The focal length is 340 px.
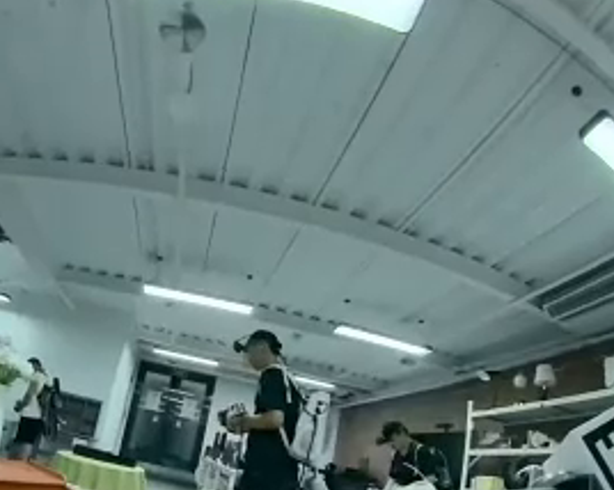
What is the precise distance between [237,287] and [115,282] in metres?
1.566

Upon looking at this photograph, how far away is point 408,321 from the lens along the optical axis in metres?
4.602

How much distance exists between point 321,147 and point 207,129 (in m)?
0.755

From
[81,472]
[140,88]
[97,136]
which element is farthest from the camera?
[97,136]

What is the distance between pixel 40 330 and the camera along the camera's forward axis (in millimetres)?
3720

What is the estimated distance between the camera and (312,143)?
2487 mm

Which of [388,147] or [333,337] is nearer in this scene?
[388,147]

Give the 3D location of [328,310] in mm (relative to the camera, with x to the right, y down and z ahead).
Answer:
(290, 801, 4540)

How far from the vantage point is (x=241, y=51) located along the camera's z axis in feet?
6.341

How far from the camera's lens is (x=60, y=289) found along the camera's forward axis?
12.598 ft

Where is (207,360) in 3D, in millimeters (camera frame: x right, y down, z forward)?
(-1303, 1553, 4472)

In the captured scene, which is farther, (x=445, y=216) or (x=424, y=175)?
(x=445, y=216)

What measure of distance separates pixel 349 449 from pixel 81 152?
563.8 centimetres

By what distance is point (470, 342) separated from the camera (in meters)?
4.894

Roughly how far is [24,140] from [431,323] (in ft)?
15.642

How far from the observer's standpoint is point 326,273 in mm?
3848

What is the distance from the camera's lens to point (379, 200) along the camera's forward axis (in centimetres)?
290.8

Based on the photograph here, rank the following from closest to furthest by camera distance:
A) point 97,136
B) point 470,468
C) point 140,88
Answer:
point 140,88, point 97,136, point 470,468

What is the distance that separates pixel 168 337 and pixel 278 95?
11.944 feet

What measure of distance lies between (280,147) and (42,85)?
162.7cm

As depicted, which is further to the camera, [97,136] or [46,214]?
[46,214]

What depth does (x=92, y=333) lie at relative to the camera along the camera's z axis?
399.0 cm

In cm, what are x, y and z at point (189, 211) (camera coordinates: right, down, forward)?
(-100.5, -32.9, 305.6)
